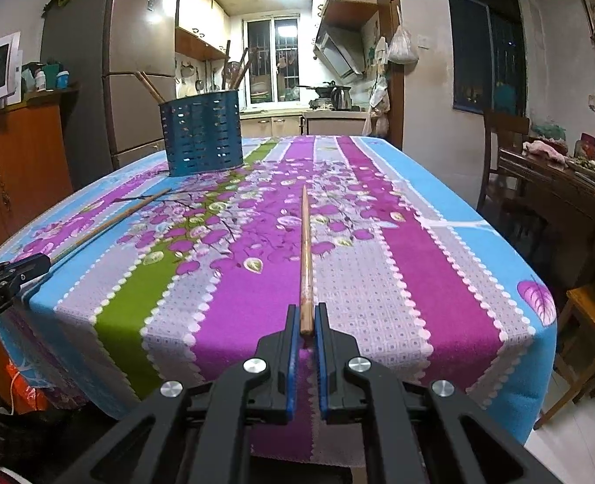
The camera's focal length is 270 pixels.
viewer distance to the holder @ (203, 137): 16 in.
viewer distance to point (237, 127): 17 in.
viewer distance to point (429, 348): 5 in.
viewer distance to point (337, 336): 4 in.
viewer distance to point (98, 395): 7 in.
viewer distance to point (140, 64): 35 in.
